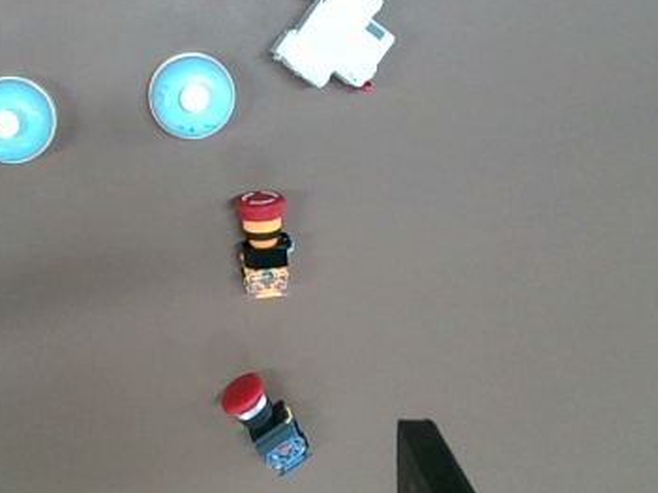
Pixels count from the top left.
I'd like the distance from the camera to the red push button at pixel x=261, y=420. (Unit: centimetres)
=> 58.9 centimetres
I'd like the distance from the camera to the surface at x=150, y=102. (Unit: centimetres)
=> 50.9 centimetres
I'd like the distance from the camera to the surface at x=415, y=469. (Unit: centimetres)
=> 14.2 centimetres
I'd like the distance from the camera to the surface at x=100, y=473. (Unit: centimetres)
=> 60.0 centimetres
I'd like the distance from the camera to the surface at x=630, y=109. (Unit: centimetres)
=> 61.1 centimetres
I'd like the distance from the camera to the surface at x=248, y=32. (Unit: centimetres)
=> 52.7 centimetres
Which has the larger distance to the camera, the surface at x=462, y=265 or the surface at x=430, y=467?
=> the surface at x=462, y=265
